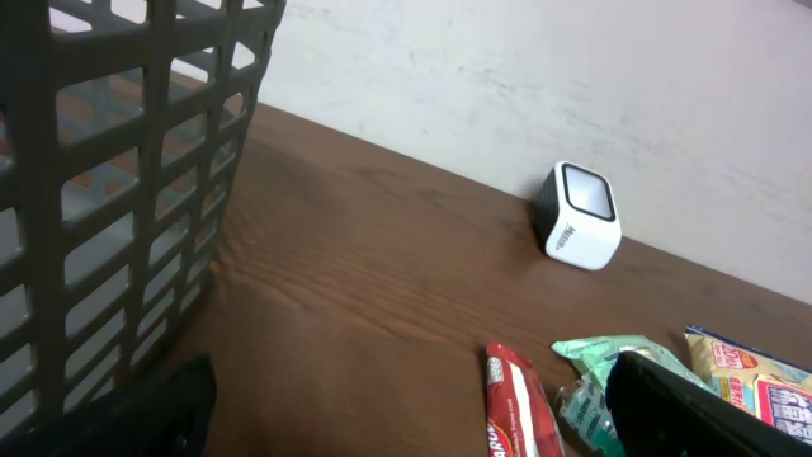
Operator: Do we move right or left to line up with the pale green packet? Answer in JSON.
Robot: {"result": "right"}
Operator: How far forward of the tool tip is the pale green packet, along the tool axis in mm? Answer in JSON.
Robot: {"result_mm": 205}
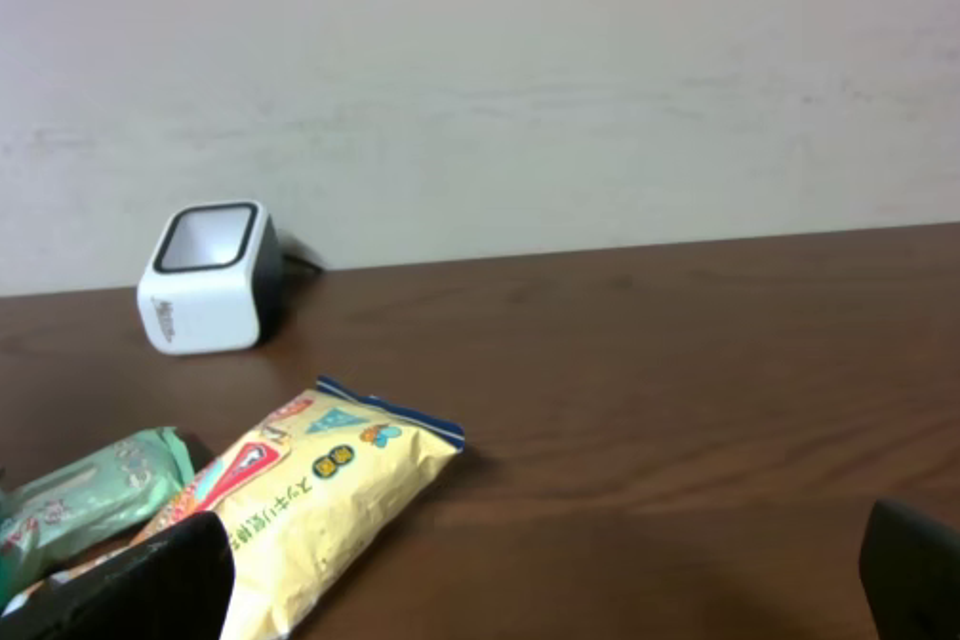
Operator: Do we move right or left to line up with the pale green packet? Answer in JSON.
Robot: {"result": "left"}
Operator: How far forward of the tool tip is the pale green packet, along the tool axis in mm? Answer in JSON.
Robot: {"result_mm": 176}
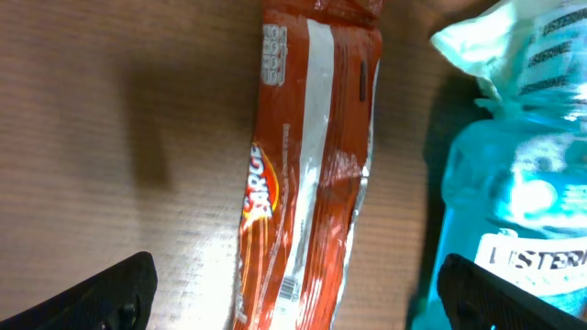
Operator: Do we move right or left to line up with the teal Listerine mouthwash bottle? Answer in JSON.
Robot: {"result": "right"}
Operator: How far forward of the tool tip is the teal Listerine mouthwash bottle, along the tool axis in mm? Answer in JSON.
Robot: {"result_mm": 21}
